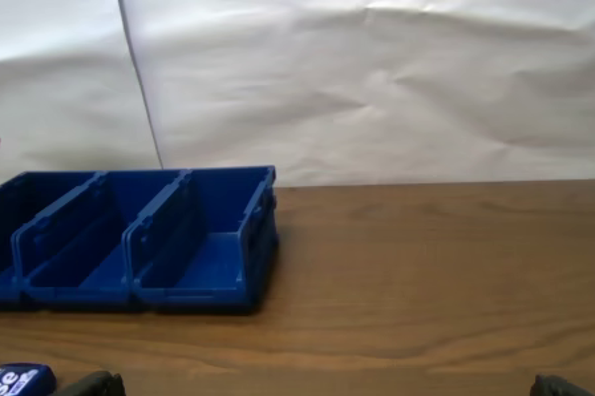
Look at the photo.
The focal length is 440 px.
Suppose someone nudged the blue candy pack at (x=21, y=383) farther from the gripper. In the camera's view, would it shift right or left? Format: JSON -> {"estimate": "left"}
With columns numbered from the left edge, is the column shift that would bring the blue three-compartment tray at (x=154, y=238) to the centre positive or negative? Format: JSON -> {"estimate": "positive"}
